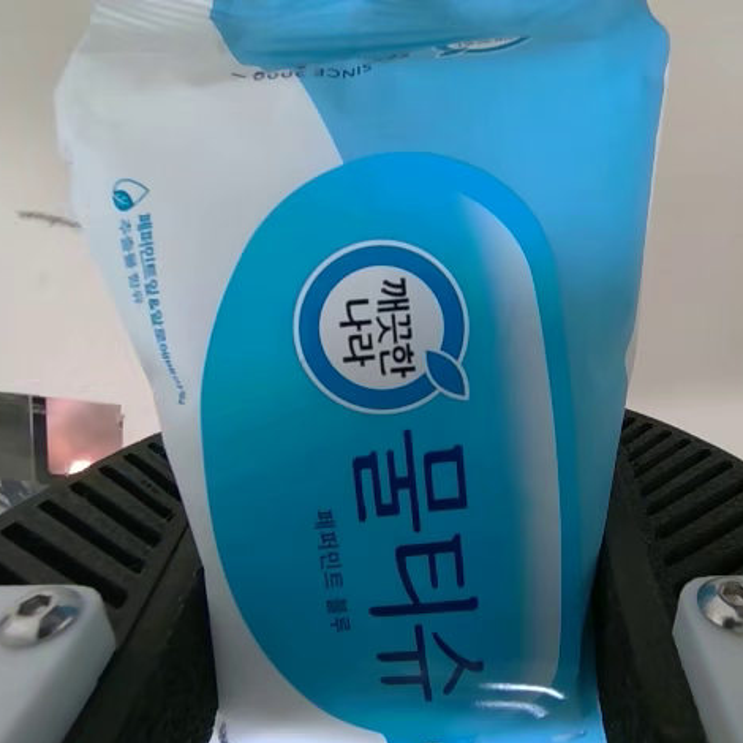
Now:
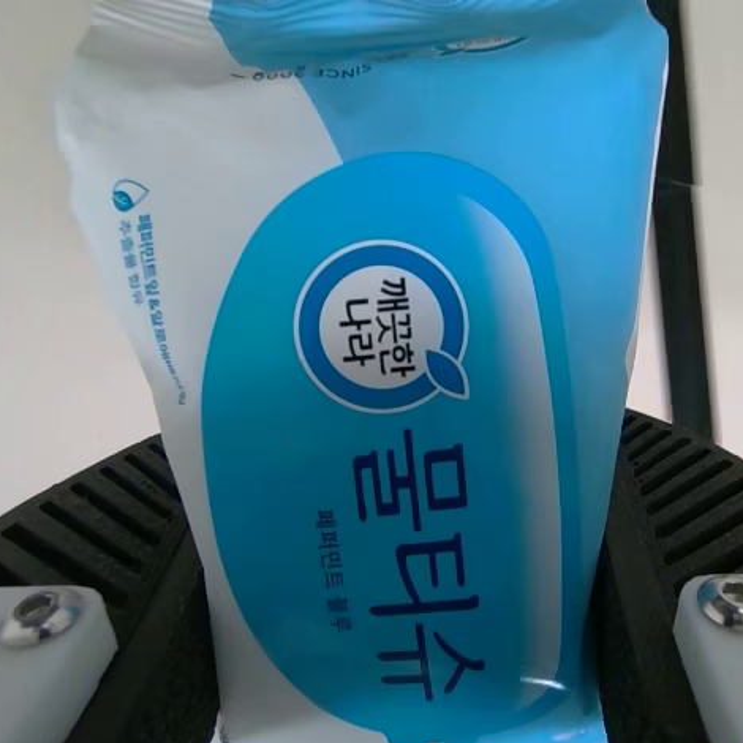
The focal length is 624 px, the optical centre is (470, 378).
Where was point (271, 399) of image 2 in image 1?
moved
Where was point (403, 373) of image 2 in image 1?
moved
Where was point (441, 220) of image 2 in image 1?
moved
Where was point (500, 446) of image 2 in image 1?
moved
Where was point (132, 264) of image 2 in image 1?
moved
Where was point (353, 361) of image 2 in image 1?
moved
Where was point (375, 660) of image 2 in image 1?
moved
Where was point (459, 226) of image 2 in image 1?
moved
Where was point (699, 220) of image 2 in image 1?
out of view
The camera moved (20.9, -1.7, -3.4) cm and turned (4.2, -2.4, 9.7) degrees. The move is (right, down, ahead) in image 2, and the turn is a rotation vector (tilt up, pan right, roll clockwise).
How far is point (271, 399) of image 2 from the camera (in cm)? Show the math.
In image 1: it moved, so can't triangulate
Depth by eye ≈ 7.1 cm
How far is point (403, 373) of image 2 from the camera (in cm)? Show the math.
In image 1: it moved, so can't triangulate
Depth by eye ≈ 7.1 cm
